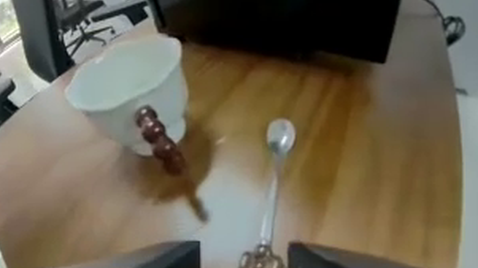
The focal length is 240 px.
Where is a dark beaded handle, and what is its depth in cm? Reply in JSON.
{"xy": [158, 135], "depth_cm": 14.6}
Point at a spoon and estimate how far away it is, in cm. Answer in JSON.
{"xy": [273, 194], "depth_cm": 18.2}
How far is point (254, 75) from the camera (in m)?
0.292
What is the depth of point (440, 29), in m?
0.331
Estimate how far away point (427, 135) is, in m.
0.194
